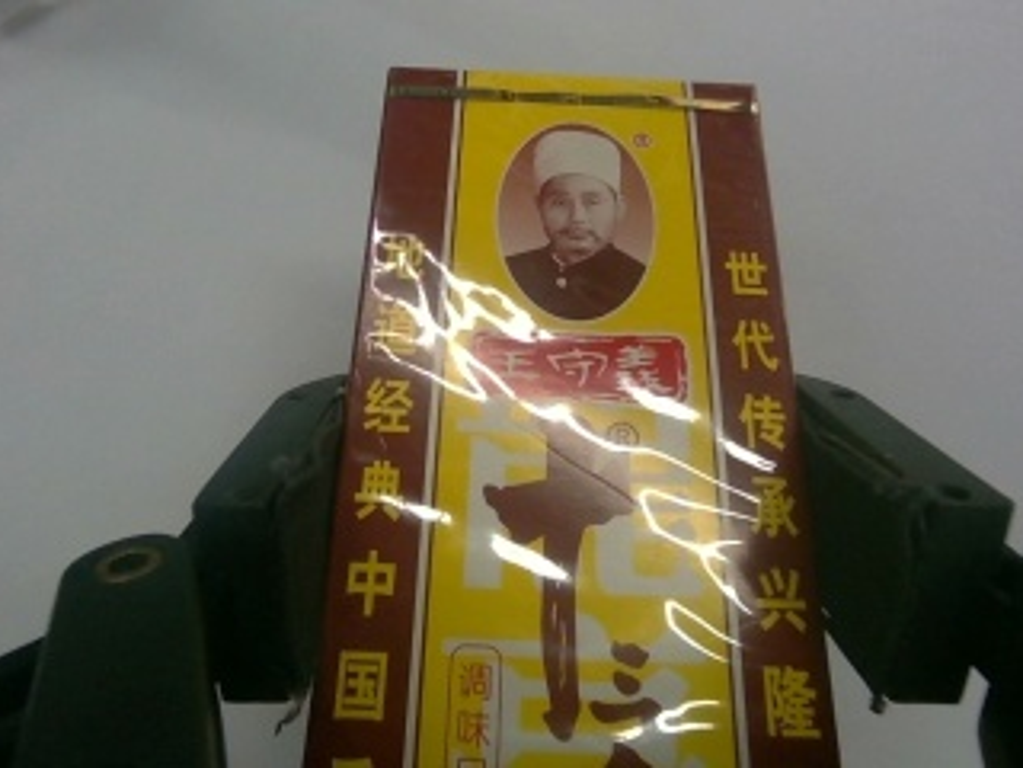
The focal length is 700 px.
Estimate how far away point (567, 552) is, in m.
0.074
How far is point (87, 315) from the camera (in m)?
0.167
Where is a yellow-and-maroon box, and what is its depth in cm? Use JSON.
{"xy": [573, 622], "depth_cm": 7.1}
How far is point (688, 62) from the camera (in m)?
0.203
